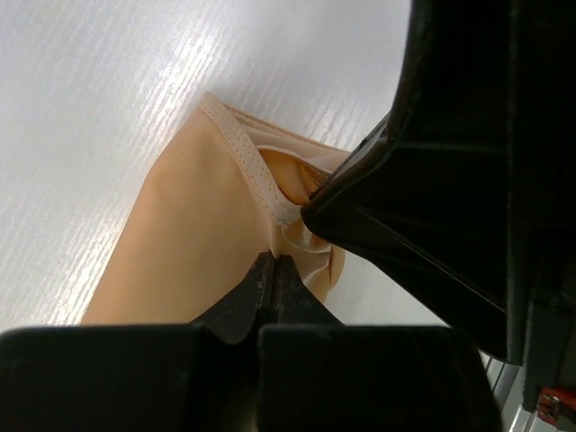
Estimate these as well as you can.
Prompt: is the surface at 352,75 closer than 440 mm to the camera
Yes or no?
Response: Yes.

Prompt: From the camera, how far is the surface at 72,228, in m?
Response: 0.147 m.

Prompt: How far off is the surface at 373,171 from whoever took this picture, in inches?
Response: 3.1 in.

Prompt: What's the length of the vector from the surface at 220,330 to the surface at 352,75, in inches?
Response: 6.0 in.

